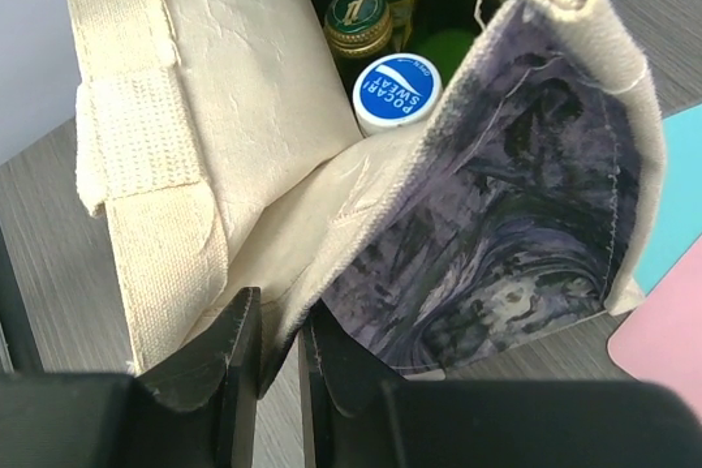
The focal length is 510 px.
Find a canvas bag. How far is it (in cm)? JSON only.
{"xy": [495, 220], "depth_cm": 21.8}
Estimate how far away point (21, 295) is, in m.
0.451
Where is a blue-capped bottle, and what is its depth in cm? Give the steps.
Pixel: (396, 93)
Edge pixels: (353, 103), (440, 78)
Size in the image = sqrt((440 - 353)**2 + (103 - 78)**2) = 91 px
Actual size ~ 2.9 cm
Depth = focal length * actual size / size in the image = 510 * 2.9 / 91 = 16.3 cm
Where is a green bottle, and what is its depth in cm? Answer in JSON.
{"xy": [358, 18], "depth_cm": 21.0}
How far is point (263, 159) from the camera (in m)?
0.155
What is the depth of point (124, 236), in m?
0.140
